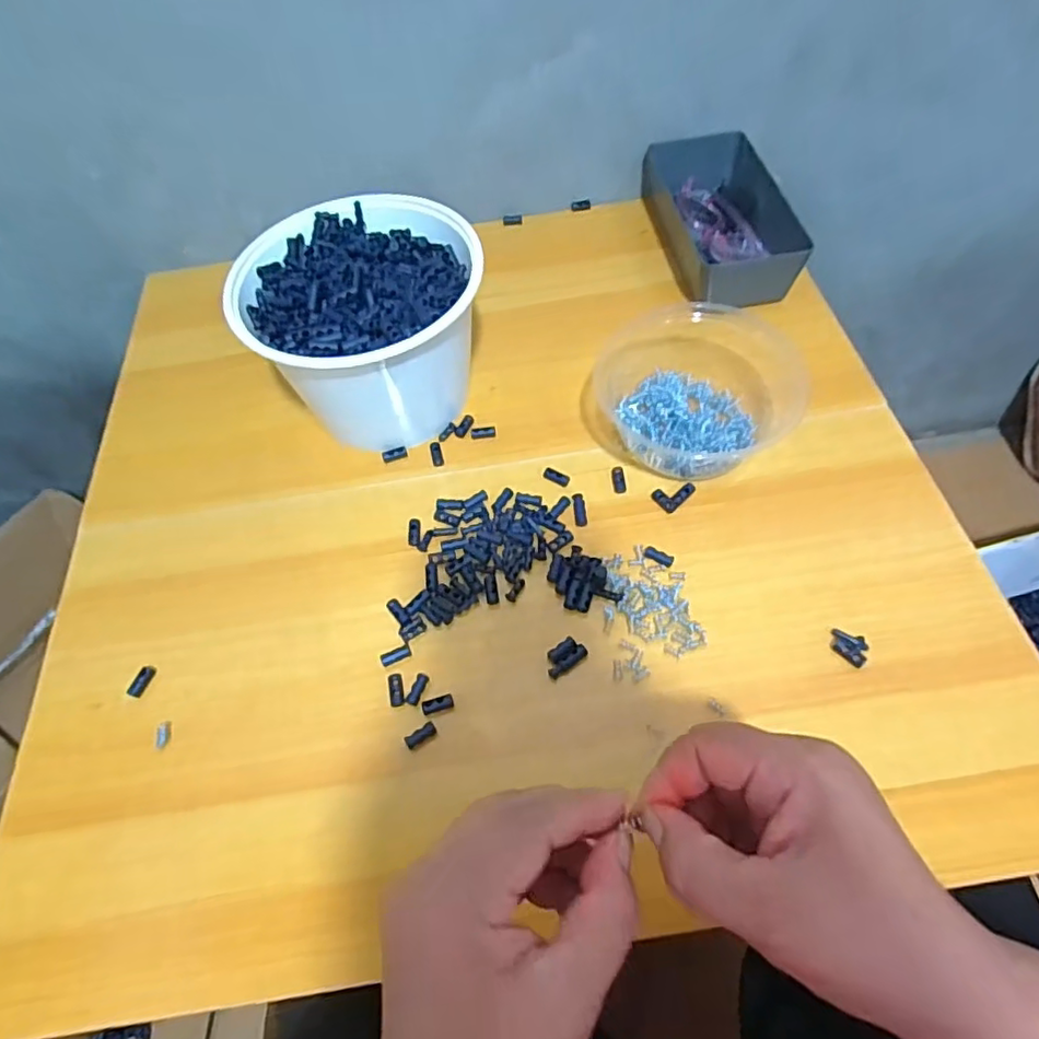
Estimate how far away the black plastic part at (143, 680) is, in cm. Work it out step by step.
Edges: (153, 666), (130, 697)
True size: about 2.4 cm
Size in pixels = sqrt((153 - 130)^2 + (697 - 666)^2) = 39 px
Focal length: about 650 px
Depth = focal length * true size / size in pixels = 650 * 2.4 / 39 = 40.0 cm
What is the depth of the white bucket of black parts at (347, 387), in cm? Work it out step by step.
Edges: (222, 312), (473, 312)
True size: about 18.3 cm
Size in pixels = 473 - 222 = 251 px
Depth = focal length * true size / size in pixels = 650 * 18.3 / 251 = 47.4 cm
